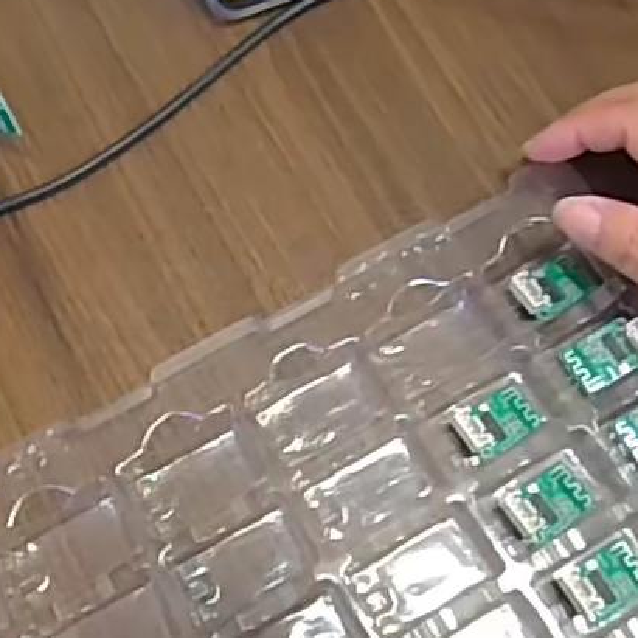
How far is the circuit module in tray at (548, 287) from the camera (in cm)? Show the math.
Edge pixels: (518, 309), (591, 265)
Real size ≈ 2.9 cm
Size in the image = √((591 - 518)² + (309 - 265)²) = 85 px
Focal length ≈ 920 px
Depth = focal length · real size / size in the image = 920 · 2.9 / 85 = 31.4 cm
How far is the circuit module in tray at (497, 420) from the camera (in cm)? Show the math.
Edge pixels: (459, 442), (532, 400)
Real size ≈ 2.7 cm
Size in the image = √((532 - 459)² + (442 - 400)²) = 84 px
Depth = focal length · real size / size in the image = 920 · 2.7 / 84 = 29.6 cm
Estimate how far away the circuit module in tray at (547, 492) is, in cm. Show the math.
Edge pixels: (509, 522), (587, 474)
Real size ≈ 2.8 cm
Size in the image = √((587 - 509)² + (522 - 474)²) = 92 px
Depth = focal length · real size / size in the image = 920 · 2.8 / 92 = 28.0 cm
